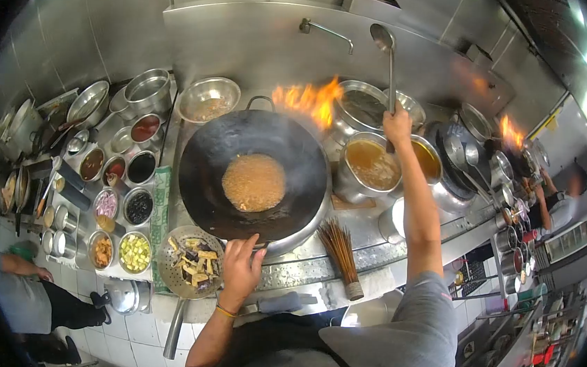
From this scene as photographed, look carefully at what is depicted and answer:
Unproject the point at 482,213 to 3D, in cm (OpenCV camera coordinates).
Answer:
(111.5, 19.5, 89.1)

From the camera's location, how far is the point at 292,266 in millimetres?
690

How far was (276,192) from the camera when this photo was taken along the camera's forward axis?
26.62 inches

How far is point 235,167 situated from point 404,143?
0.52 meters

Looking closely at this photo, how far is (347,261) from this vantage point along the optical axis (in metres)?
0.64

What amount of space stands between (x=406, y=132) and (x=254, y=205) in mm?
477

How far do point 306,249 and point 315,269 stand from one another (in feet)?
0.27

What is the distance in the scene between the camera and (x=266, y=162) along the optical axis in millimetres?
711

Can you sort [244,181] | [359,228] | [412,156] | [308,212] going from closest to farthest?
[412,156]
[308,212]
[244,181]
[359,228]

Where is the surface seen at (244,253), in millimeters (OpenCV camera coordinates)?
(-106, 149, 435)

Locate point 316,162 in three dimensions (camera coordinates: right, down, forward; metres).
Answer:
(0.068, -0.062, 0.636)

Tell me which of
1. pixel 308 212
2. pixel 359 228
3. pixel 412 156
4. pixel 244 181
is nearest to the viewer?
pixel 412 156

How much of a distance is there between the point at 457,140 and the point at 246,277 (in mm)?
1184

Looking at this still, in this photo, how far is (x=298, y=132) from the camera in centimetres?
67.8

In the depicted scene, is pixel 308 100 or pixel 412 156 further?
pixel 308 100

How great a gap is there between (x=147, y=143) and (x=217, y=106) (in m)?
0.37

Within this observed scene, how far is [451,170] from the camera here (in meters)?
0.80

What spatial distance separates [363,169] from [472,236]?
760mm

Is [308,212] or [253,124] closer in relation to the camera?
[308,212]

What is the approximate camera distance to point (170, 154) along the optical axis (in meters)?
0.76

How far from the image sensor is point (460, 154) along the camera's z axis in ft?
2.86

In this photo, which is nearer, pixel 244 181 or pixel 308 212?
pixel 308 212

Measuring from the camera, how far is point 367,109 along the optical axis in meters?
0.89
